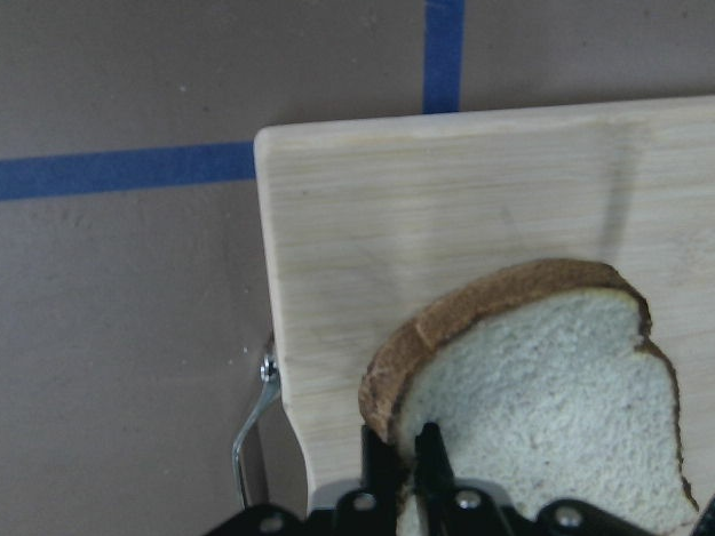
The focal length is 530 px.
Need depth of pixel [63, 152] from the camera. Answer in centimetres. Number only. 12.1
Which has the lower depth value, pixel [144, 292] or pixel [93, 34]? pixel [93, 34]
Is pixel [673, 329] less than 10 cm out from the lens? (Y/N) N
